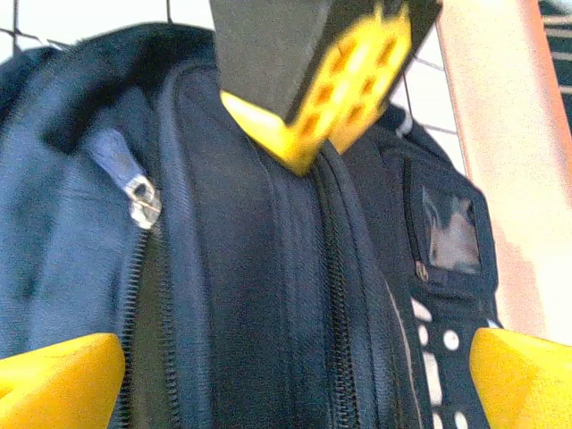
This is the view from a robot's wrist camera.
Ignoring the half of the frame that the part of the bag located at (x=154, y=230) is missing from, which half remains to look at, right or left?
Left.
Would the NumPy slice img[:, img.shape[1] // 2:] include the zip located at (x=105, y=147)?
No.
